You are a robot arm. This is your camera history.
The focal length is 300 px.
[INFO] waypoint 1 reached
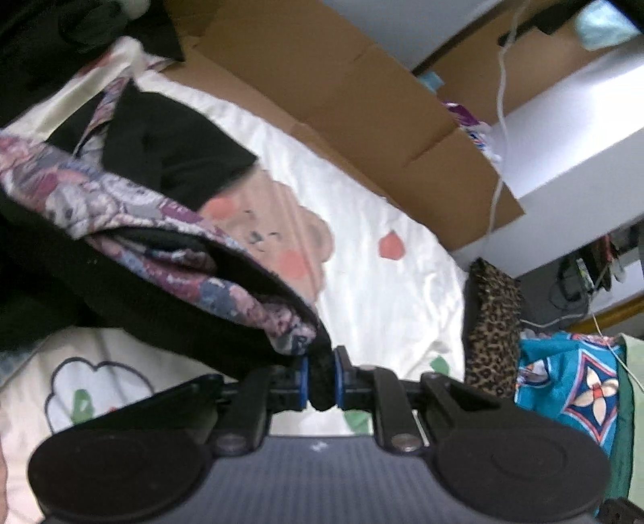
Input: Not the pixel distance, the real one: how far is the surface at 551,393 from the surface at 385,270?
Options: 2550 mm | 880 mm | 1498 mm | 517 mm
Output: 517 mm
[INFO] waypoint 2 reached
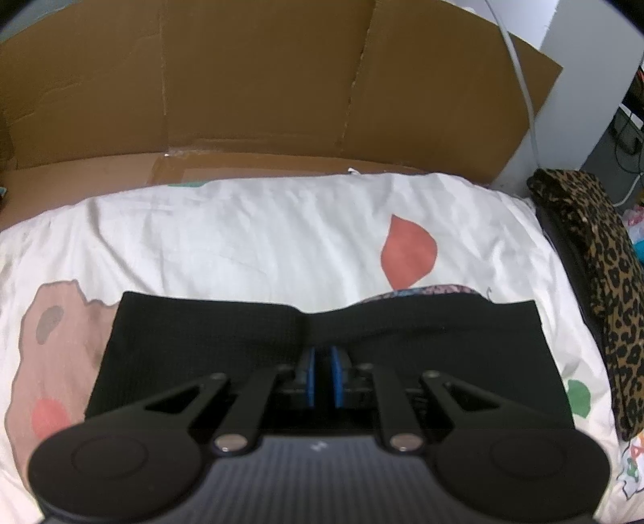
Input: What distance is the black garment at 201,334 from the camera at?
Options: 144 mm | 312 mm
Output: 144 mm
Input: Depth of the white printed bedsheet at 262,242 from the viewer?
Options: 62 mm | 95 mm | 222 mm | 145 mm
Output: 222 mm
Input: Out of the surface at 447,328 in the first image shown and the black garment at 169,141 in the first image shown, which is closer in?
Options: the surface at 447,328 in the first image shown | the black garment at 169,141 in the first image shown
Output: the black garment at 169,141 in the first image shown
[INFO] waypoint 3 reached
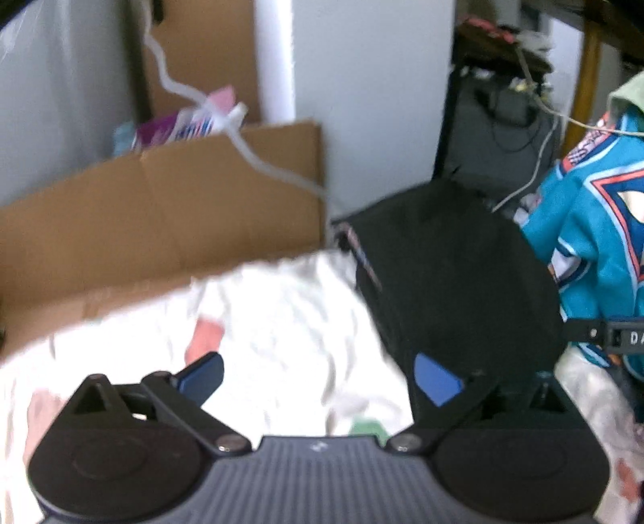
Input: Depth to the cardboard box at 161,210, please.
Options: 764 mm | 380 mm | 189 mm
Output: 380 mm
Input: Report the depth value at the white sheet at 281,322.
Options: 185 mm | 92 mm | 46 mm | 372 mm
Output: 372 mm
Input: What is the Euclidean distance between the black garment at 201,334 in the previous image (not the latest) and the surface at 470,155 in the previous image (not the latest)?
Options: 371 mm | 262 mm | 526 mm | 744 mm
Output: 371 mm
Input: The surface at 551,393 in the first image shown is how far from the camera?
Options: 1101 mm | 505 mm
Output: 505 mm
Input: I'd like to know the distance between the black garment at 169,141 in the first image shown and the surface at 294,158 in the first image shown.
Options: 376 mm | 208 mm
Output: 208 mm
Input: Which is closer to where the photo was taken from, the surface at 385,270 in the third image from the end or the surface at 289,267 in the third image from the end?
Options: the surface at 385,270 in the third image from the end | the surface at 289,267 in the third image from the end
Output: the surface at 289,267 in the third image from the end
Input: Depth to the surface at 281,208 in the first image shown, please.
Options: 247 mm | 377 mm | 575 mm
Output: 377 mm
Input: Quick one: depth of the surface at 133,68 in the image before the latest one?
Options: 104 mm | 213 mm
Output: 213 mm
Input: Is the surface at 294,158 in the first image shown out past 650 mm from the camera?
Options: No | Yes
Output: No
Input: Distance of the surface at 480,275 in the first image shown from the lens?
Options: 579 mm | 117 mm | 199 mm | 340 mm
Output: 579 mm
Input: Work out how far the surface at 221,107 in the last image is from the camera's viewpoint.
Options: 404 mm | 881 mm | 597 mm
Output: 404 mm
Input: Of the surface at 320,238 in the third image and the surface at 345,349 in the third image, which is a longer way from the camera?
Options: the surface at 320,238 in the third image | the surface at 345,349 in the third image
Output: the surface at 320,238 in the third image
